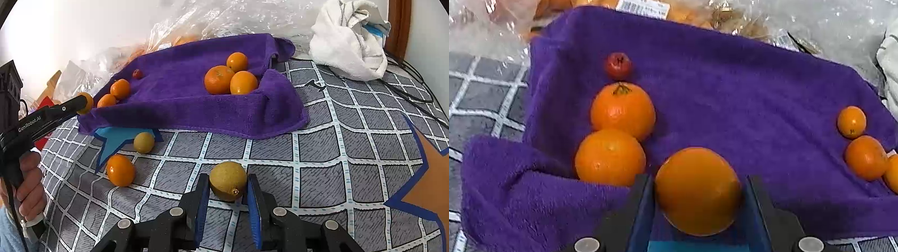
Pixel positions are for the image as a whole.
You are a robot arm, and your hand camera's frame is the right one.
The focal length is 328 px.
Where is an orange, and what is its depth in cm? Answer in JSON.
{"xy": [698, 192], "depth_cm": 11.2}
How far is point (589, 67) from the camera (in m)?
0.26
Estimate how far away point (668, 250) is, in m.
0.17
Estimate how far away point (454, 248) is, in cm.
11.9
